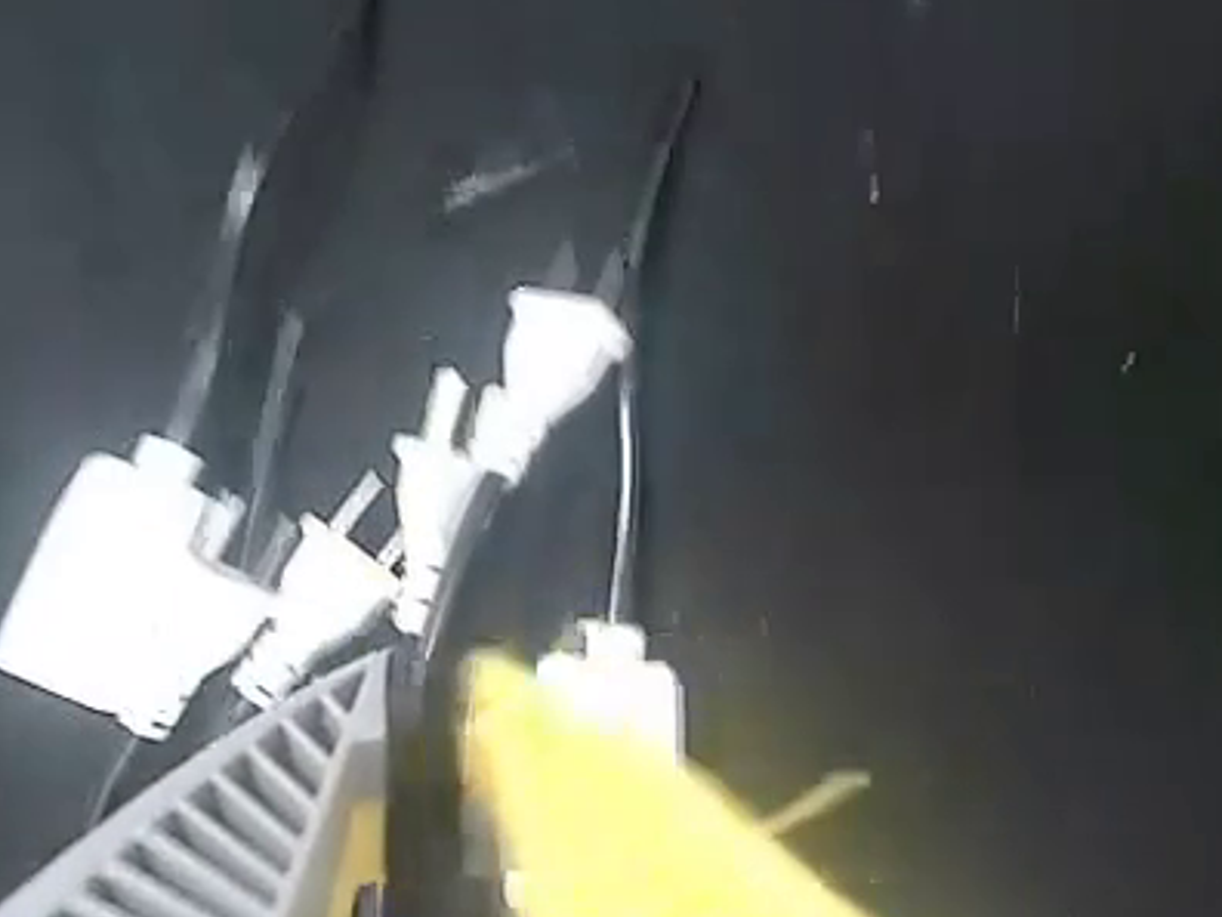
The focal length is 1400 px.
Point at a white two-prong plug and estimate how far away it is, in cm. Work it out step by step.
Location: (337, 588)
Edge pixels: (281, 574), (377, 616)
Apparent size = √((377 - 281)² + (616 - 574)²) = 105 px
Real size ≈ 2.2 cm
Depth = focal length · real size / apparent size = 1400 · 2.2 / 105 = 29.3 cm
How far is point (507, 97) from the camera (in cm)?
32.1
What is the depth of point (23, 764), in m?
0.31
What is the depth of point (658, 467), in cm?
29.3
